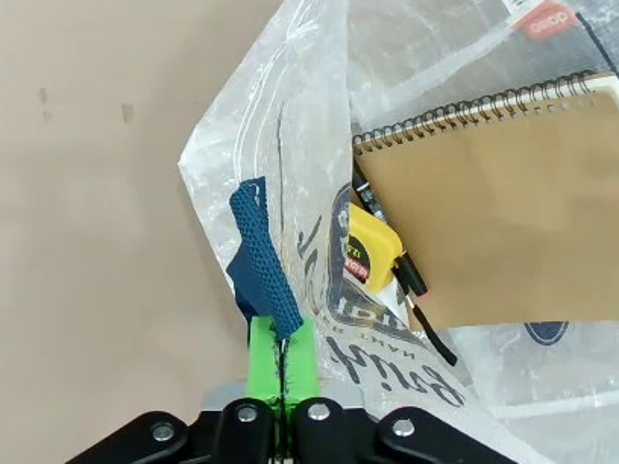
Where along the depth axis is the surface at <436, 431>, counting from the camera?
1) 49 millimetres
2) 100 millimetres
2)
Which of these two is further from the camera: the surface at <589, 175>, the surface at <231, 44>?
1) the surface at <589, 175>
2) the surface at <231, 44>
2)
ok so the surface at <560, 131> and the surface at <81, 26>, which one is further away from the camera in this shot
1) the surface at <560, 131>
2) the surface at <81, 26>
2)
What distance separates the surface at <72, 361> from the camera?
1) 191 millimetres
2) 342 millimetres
2)
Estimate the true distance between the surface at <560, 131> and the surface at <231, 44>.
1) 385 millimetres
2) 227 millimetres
2)
